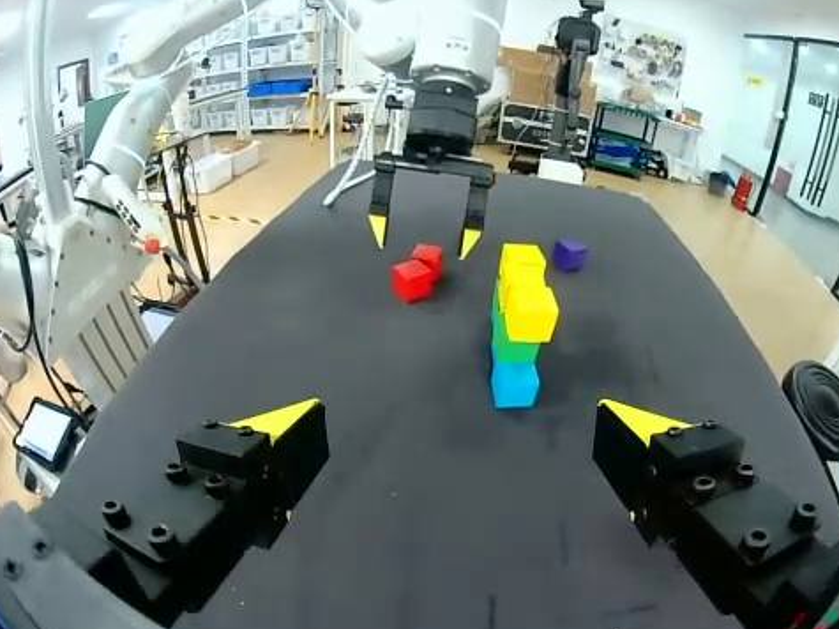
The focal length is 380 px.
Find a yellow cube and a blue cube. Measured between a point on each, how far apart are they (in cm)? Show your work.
Yellow cube: at (530, 313), depth ≈ 25.3 cm
Blue cube: at (516, 384), depth ≈ 27.3 cm
Gap in the image plane ≈ 5.6 cm
Depth gap = 27.3 - 25.3 = 2.0 cm
Total distance = √(gap in the image plane² + depth gap²) = √(5.6² + 2.0²) = 5.9 cm
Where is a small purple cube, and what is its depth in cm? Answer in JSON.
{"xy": [571, 253], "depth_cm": 45.9}
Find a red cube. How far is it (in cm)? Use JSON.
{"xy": [414, 280], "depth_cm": 37.4}
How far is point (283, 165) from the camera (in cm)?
299.2
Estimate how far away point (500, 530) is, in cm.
19.5
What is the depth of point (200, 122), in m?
3.601
